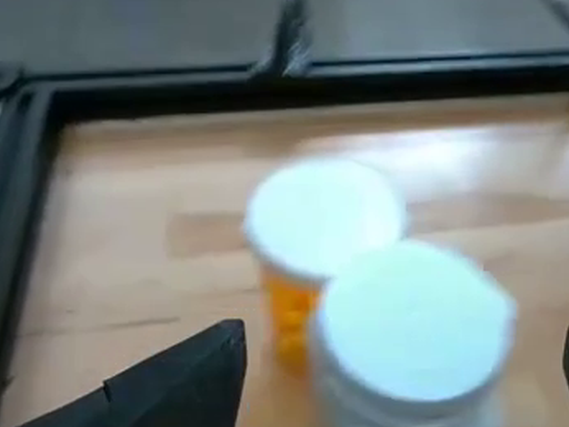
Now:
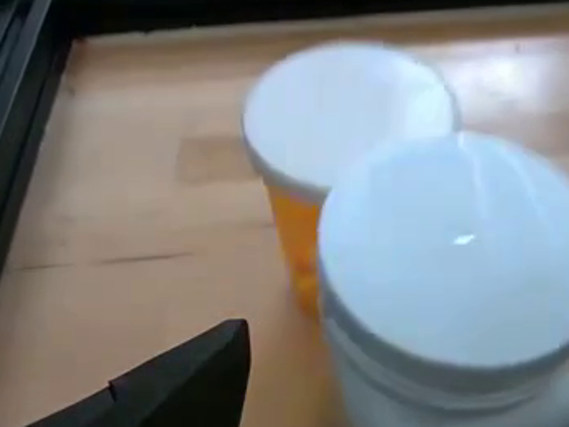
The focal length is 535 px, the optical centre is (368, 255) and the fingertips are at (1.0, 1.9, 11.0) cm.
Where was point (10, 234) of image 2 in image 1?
[22, 302]
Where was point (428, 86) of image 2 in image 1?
[386, 200]
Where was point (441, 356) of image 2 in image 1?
[404, 397]
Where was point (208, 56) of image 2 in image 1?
[188, 142]
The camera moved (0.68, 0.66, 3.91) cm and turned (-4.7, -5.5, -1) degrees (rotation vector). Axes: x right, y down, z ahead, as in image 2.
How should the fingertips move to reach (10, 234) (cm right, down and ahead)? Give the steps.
Same point in image 1: (22, 302)
Lens distortion: small
Without the rotation = (22, 302) rotated by (4.7, 5.5, 1) degrees = (91, 251)
Disparity in x = 91 - 10 = 81 px
Pixels from centre = 91 - 368 = -277 px
Depth = (focal length * move right - pixels from centre * move ahead) / disparity = (535 * 0.68 - (-277) * 3.91) / 81 = (363.8 - (-1083.07)) / 81 = 1446.87 / 81 = 17.9 cm
Right of the camera ~ -12.2 cm
Down from the camera ~ -0.7 cm
From the fingertips = (right, down, depth) - fingertips = (-12.2, -0.7, 17.9) - (1.0, 1.9, 11.0) = (-13.2, -2.6, 6.9) cm
If I closed now, would that point be between the fingertips? no
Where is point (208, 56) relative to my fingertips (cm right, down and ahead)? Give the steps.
Same point in image 1: (188, 142)
Lens distortion: small
Without the rotation = (188, 142) rotated by (4.7, 5.5, 1) degrees = (243, 96)
Disparity in y = 96 - 56 = 40 px
Pixels from centre = 96 - 255 = -159 px
Depth = (focal length * move down - pixels from centre * move ahead) / disparity = (535 * 0.66 - (-159) * 3.91) / 40 = (353.1 - (-621.69)) / 40 = 974.79 / 40 = 24.4 cm
Right of the camera ~ -7.4 cm
Down from the camera ~ -9.2 cm
From the fingertips = (right, down, depth) - fingertips = (-7.4, -9.2, 24.4) - (1.0, 1.9, 11.0) = (-8.4, -11.1, 13.4) cm
If I closed now, would that point be between the fingertips? no
